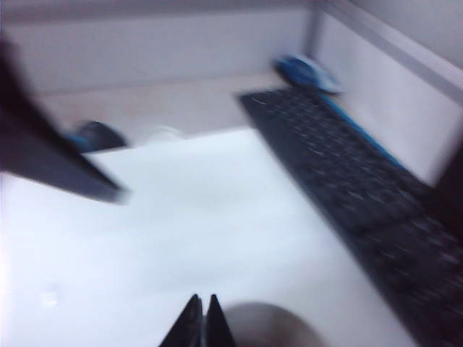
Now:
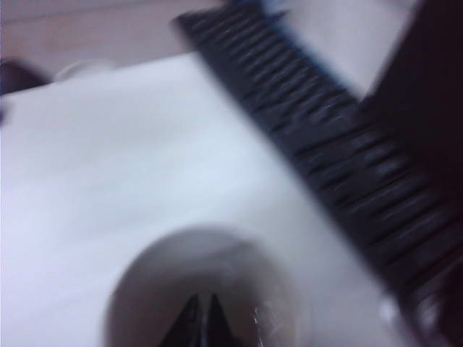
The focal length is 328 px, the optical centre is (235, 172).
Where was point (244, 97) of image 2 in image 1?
[303, 173]
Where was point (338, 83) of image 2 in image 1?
[395, 167]
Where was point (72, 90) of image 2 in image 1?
[151, 154]
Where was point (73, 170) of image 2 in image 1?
[145, 226]
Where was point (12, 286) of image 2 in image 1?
[81, 331]
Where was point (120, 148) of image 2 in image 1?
[187, 210]
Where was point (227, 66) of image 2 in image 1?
[288, 143]
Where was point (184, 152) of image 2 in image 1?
[244, 220]
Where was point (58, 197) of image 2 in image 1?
[130, 250]
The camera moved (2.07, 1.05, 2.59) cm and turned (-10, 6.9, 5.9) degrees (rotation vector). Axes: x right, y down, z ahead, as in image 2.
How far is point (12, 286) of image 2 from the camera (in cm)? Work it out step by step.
In image 1: (81, 331)
Lens distortion: small
With the camera's turn undone = (81, 331) rotated by (10, -6.9, -5.9) degrees = (58, 289)
Disparity in x = 58 − 12 = 46 px
Pixels from centre = 58 − 235 = -177 px
Depth = (focal length × move right − pixels from centre × move ahead) / disparity = (328 × 2.07 − (-177) × 2.59) / 46 = (678.96 − (-458.43)) / 46 = 1137.39 / 46 = 24.7 cm
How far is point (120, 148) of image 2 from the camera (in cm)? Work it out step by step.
In image 1: (187, 210)
Lens distortion: small
With the camera's turn undone = (187, 210) rotated by (10, -6.9, -5.9) degrees = (147, 160)
Disparity in x = 147 − 120 = 27 px
Pixels from centre = 147 − 235 = -88 px
Depth = (focal length × move right − pixels from centre × move ahead) / disparity = (328 × 2.07 − (-88) × 2.59) / 27 = (678.96 − (-227.92)) / 27 = 906.88 / 27 = 33.6 cm
